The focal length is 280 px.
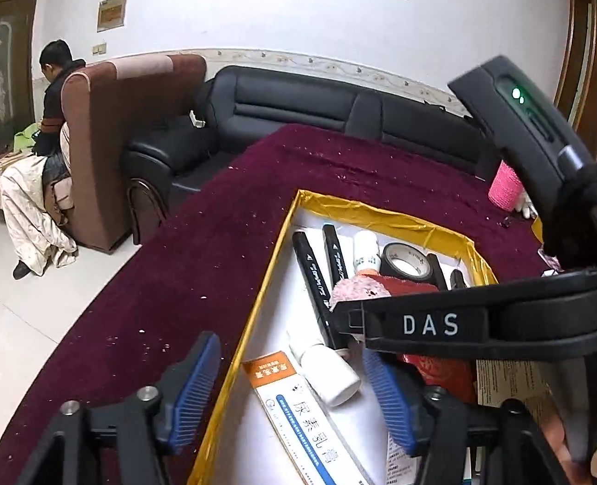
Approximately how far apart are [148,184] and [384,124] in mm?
1221

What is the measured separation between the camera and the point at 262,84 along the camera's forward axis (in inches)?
54.48

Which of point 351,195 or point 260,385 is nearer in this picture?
point 260,385

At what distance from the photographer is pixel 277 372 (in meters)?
0.158

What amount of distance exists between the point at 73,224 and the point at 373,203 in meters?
1.499

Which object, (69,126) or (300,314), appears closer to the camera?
(300,314)

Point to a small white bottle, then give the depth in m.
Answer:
(326, 374), 0.153 m

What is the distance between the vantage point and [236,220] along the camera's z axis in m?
0.308

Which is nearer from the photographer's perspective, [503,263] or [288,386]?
[288,386]

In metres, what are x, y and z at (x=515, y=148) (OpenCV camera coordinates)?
(0.069, -0.031, 0.067)

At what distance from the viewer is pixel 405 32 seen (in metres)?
1.258

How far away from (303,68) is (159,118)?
2.926ft

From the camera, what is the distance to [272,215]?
33.0 centimetres

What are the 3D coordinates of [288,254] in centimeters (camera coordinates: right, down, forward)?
(-1.0, 1.1, 27.0)

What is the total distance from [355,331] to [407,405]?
0.071m

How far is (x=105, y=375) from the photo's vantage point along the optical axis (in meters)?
0.137

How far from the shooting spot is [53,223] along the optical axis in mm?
1081

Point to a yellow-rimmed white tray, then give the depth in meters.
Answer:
(381,217), 0.308 meters

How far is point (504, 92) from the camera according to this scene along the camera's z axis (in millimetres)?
68
